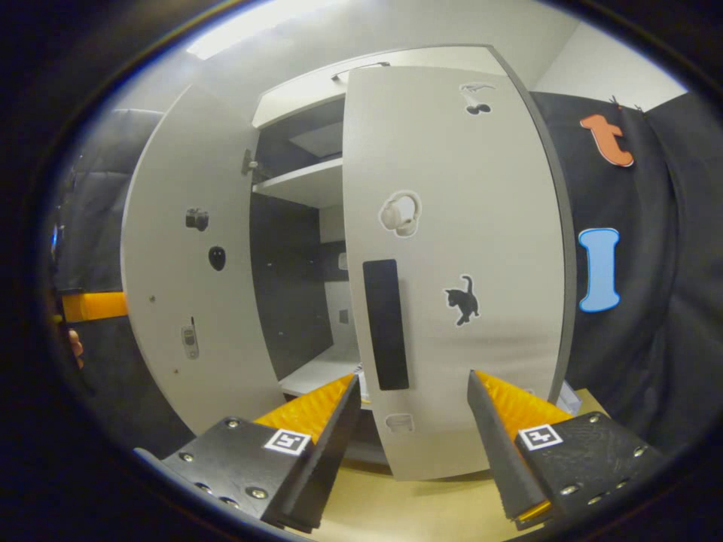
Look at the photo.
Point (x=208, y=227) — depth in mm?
331 mm.
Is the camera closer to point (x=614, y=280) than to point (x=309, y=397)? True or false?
False.
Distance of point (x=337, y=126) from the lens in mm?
450 mm.
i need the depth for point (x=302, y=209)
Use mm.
591 mm.
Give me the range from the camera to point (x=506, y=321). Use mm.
225 mm.
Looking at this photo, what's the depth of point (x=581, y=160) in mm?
472 mm.
